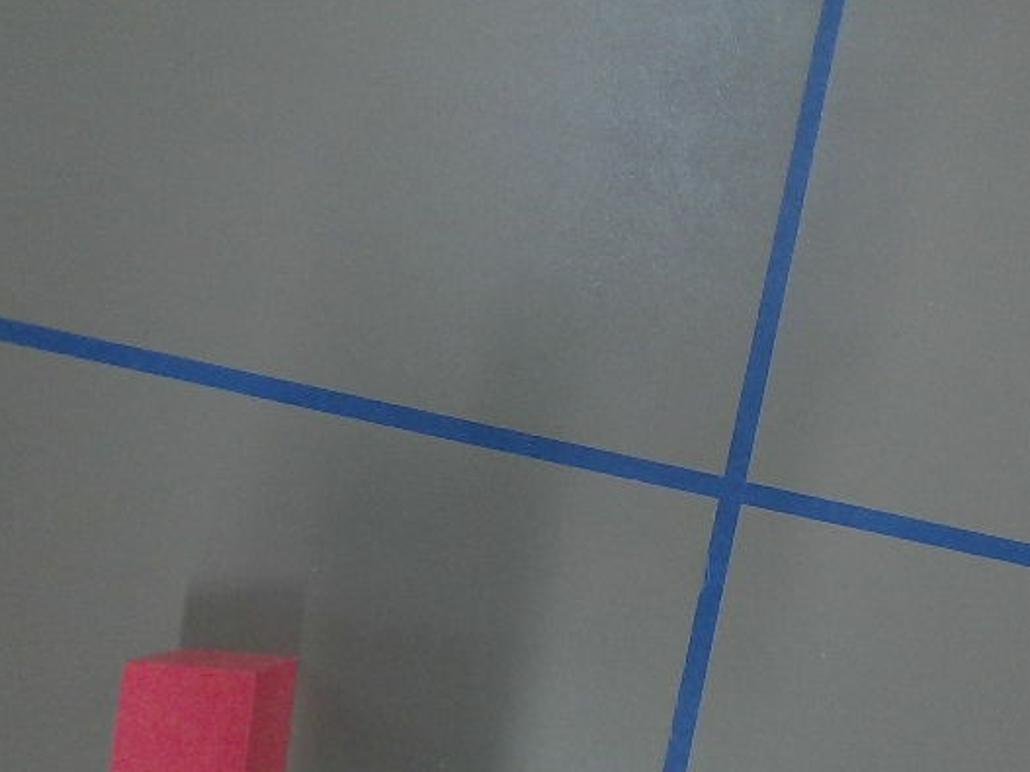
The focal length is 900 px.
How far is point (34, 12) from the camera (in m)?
0.413
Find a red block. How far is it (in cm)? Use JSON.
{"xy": [202, 735], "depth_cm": 32.9}
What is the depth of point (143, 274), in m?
0.402
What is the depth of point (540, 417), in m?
0.403
